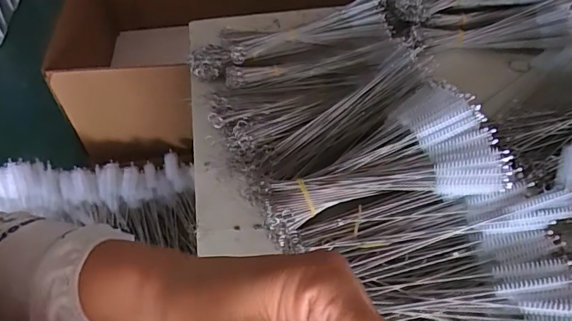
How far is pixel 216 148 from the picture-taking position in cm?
46.5

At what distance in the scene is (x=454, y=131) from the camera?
1.270 ft

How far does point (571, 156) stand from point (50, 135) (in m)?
1.84

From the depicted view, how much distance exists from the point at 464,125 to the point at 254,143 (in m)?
0.19

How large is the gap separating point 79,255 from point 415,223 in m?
0.26

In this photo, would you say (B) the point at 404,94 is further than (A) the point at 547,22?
No

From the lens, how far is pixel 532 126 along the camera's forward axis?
44.3 centimetres

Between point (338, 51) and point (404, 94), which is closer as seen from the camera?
point (404, 94)

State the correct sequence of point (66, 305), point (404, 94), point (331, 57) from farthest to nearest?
point (331, 57)
point (404, 94)
point (66, 305)

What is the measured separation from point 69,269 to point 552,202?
0.35 meters

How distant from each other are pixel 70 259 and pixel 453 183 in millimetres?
285

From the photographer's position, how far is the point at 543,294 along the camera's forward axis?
33.5 centimetres

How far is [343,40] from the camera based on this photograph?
552 mm

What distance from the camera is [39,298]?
0.25m

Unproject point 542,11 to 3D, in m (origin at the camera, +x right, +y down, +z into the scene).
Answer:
(0.310, -0.181, 0.555)

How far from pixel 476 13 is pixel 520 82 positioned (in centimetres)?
11.3

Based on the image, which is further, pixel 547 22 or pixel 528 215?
pixel 547 22

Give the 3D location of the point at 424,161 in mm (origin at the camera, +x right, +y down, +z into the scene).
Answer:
(118, 1, 390)

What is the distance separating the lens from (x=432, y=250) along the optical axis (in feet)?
1.23

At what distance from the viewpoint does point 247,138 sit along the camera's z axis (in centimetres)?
45.0

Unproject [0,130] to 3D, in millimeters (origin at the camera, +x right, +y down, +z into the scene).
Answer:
(-1108, -117, 1780)

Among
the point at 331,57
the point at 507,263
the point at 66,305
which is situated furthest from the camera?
the point at 331,57

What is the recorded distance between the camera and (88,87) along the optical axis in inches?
29.06
